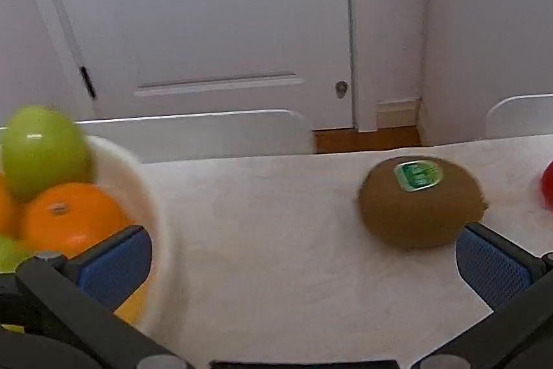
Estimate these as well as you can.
Tell me if the brown kiwi near (415, 201) would slide into a 3.7 inches opening without touching the sides. Return a boolean.
true
i need the depth for the green apple near (44, 149)
Report lengths in inches. Answer in a sentence.
The green apple near (44, 149) appears at a camera distance of 8.5 inches.
need distance the green apple near (44, 149) to the brown kiwi near (415, 201)
Report lengths in inches. Answer in a sentence.
The actual distance between the green apple near (44, 149) and the brown kiwi near (415, 201) is close to 7.2 inches.
distance camera the brown kiwi near (415, 201)
Report lengths in inches. Answer in a sentence.
From where the picture was taken, the brown kiwi near (415, 201) is about 8.4 inches away.
